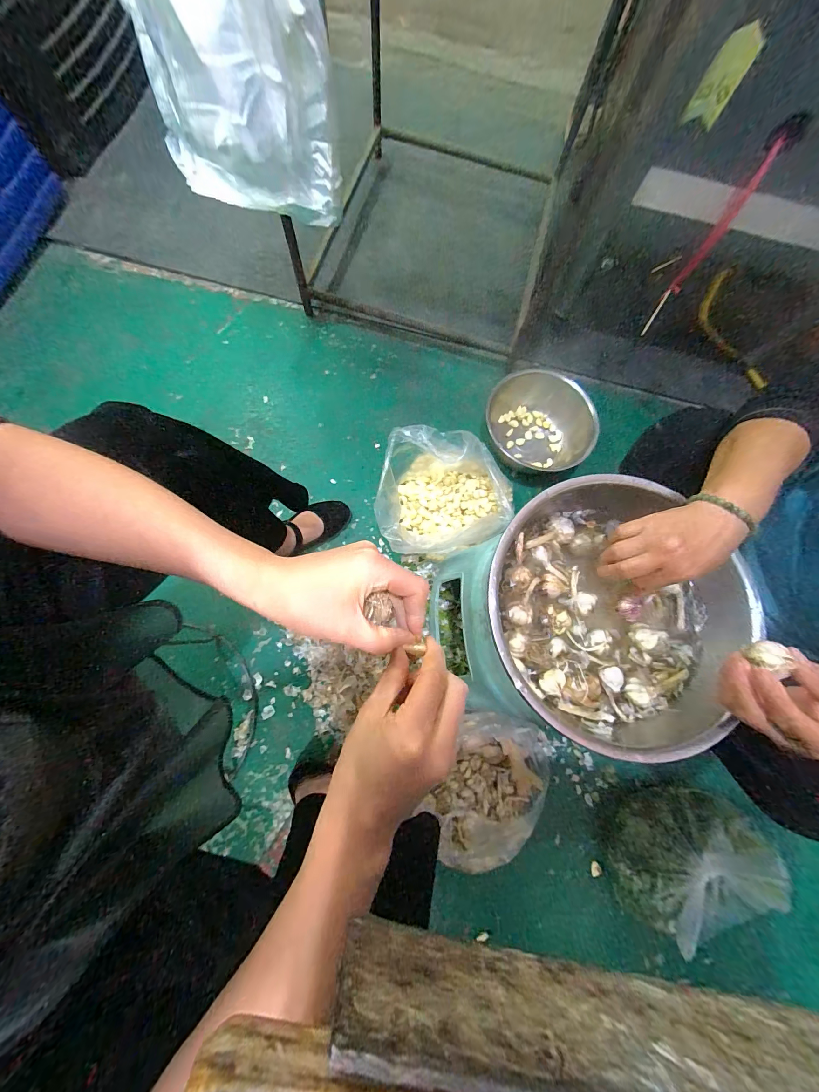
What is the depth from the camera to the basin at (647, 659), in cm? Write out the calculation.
Edges: (625, 477), (625, 761)
True size across the view ≈ 32.9 cm
Size in pixels = 761 - 477 = 284 px
Focal length ≈ 350 px
Depth = focal length × true size / size in pixels = 350 × 32.9 / 284 = 40.5 cm
